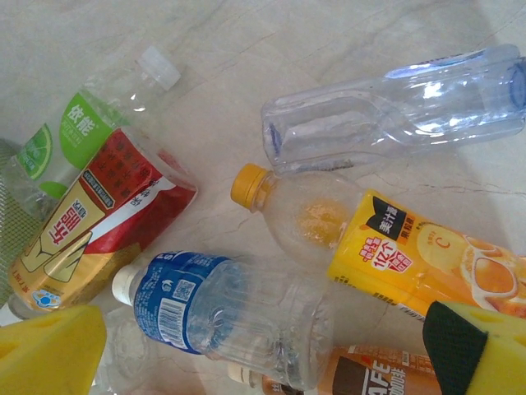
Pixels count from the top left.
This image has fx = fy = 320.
1. To grab the bottle at (428, 106), should the gripper move toward the right or left side of the image?
Right.
2. Should the camera pan left to bring the bottle at (428, 106) to the centre of the shot?
No.
3. If grasping right here misses the white cap at (154, 63), should the retry be further to the right or left in the camera view?
Left.
